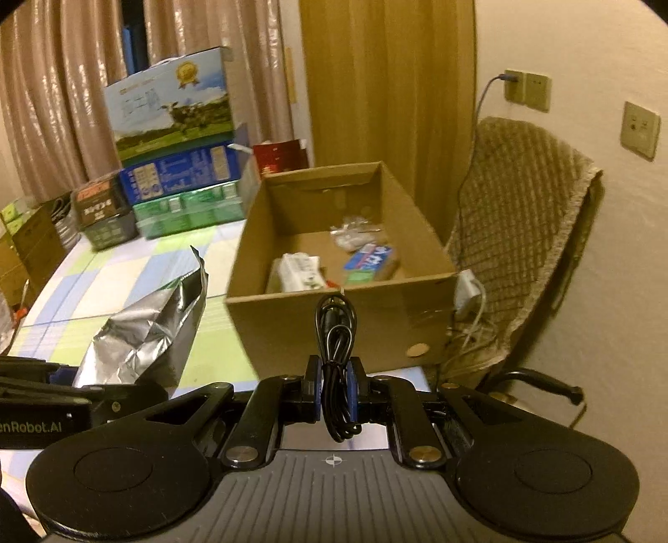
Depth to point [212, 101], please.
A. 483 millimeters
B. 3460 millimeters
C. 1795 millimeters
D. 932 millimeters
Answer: A. 483 millimeters
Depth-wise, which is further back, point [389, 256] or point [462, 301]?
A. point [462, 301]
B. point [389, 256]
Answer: A. point [462, 301]
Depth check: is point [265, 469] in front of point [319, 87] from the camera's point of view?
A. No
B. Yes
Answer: B. Yes
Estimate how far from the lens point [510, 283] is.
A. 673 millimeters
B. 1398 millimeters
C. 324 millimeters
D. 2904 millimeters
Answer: A. 673 millimeters
